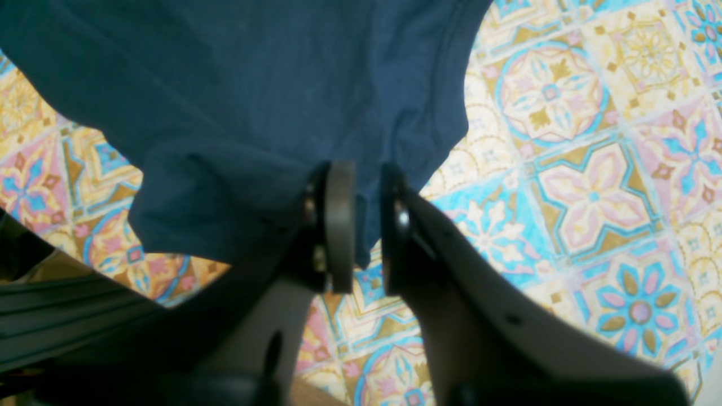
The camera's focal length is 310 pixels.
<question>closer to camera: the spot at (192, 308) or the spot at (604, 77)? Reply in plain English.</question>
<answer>The spot at (192, 308) and the spot at (604, 77) differ in depth, and the closer of them is the spot at (192, 308).</answer>
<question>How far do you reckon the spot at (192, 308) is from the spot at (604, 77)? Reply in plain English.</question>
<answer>Taking depth into account, the spot at (192, 308) and the spot at (604, 77) are 317 millimeters apart.</answer>
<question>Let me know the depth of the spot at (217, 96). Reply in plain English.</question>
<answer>The depth of the spot at (217, 96) is 257 millimeters.</answer>
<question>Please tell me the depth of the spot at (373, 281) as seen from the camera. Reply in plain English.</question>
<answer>The spot at (373, 281) appears at a camera distance of 237 millimeters.</answer>
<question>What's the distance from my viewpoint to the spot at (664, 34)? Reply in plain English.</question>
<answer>The distance from the camera to the spot at (664, 34) is 246 millimeters.</answer>
